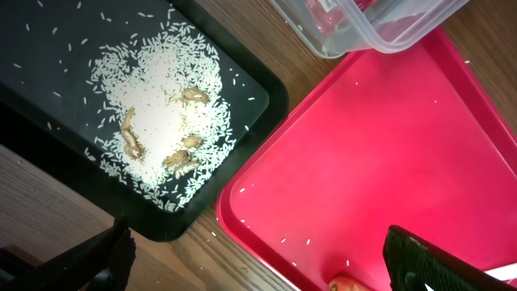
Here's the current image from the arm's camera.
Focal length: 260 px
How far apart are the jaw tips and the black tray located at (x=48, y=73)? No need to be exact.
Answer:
~25 cm
